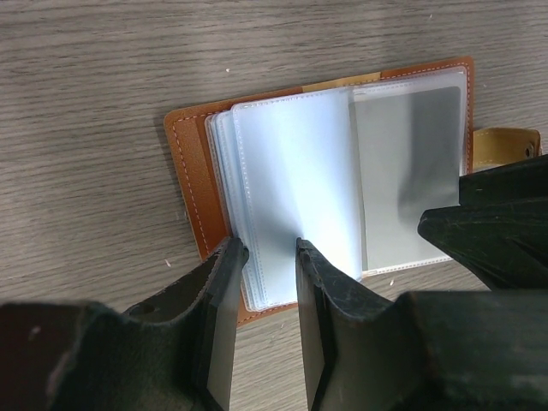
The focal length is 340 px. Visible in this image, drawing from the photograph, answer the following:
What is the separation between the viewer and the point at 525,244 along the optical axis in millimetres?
120

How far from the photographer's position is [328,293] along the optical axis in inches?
3.35

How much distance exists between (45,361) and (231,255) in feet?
0.30

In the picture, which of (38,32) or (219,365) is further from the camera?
(38,32)

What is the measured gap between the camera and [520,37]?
186mm

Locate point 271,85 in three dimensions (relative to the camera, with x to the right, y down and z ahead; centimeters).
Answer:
(-0.2, -5.2, 14.3)

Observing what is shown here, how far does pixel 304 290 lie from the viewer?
0.11 metres

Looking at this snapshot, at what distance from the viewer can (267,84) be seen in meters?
0.14

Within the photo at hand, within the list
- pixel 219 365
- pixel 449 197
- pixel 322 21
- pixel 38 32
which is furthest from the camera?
pixel 449 197

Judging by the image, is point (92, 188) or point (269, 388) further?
point (269, 388)

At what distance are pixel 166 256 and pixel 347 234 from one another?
3.31 inches

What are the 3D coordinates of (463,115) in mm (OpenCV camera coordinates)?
(95, -46, 167)

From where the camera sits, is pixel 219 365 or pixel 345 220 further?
pixel 345 220

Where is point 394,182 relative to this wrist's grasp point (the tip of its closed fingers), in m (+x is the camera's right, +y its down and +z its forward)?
(0.061, -0.030, 0.014)

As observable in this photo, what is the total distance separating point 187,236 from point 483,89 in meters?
0.18

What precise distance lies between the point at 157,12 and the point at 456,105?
0.14 metres

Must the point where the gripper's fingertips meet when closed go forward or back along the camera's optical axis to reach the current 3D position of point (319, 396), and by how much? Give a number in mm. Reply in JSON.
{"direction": "back", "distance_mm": 67}

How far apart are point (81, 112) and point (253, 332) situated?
12.5 cm

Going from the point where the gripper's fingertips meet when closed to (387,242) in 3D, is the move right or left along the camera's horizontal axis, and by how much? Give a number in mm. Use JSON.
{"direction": "right", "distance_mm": 61}

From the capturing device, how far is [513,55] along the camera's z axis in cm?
18.8

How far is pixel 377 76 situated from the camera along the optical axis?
6.23 inches

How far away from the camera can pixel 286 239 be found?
0.500 ft

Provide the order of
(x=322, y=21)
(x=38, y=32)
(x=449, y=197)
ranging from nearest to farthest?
(x=38, y=32), (x=322, y=21), (x=449, y=197)

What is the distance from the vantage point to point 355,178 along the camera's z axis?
15.6cm

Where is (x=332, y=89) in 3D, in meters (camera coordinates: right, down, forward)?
(0.025, -0.051, 0.146)

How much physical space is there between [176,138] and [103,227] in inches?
1.81

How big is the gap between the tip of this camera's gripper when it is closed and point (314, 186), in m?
0.04
